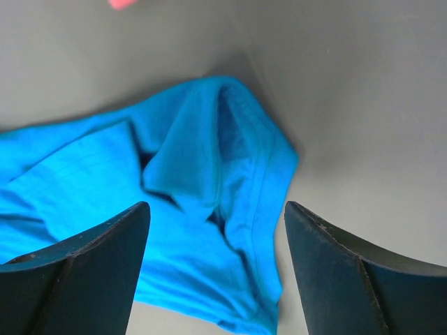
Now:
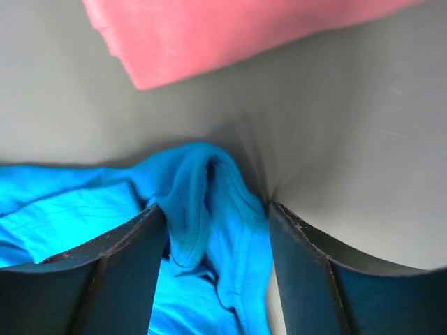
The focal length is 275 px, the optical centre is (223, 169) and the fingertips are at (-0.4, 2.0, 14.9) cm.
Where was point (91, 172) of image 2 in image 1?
[87, 120]
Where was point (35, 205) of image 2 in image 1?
[42, 164]
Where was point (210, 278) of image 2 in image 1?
[217, 218]
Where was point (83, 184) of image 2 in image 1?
[82, 134]
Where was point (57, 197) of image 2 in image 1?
[60, 151]
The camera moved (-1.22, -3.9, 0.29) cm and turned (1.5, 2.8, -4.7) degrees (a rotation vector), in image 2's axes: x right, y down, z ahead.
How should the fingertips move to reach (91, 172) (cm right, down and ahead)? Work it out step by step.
Same point in image 1: (87, 120)
Lens distortion: small
Without the rotation = (87, 120) rotated by (-1.5, -2.8, 4.7) degrees = (75, 114)
Disparity in y = 114 - 172 = -58 px
Pixels from centre = 114 - 169 = -55 px
Depth = (focal length * move down - pixels from centre * move ahead) / disparity = (275 * (-3.9) - (-55) * 0.29) / (-58) = (-1072.5 - (-15.95)) / (-58) = -1056.55 / (-58) = 18.2 cm
Right of the camera = (x - centre x) * depth / focal length = (91 - 223) * 18.2 / 275 = -8.7 cm
Down from the camera = (y - centre y) * depth / focal length = (172 - 169) * 18.2 / 275 = 0.2 cm
From the fingertips = (right, down, depth) - fingertips = (-8.7, 0.2, 18.2) - (-0.4, 2.0, 14.9) = (-8.3, -1.8, 3.3) cm
Would closing now pinch that exact spot? no
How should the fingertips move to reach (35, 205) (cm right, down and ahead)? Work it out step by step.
Same point in image 1: (42, 164)
Lens distortion: small
Without the rotation = (42, 164) rotated by (-1.5, -2.8, 4.7) degrees = (23, 155)
Disparity in y = 155 - 205 = -50 px
Pixels from centre = 155 - 169 = -14 px
Depth = (focal length * move down - pixels from centre * move ahead) / disparity = (275 * (-3.9) - (-14) * 0.29) / (-50) = (-1072.5 - (-4.06)) / (-50) = -1068.44 / (-50) = 21.4 cm
Right of the camera ≈ -14.8 cm
Down from the camera ≈ 2.8 cm
From the fingertips = (right, down, depth) - fingertips = (-14.8, 2.8, 21.4) - (-0.4, 2.0, 14.9) = (-14.4, 0.8, 6.5) cm
Would closing now pinch that exact spot? no
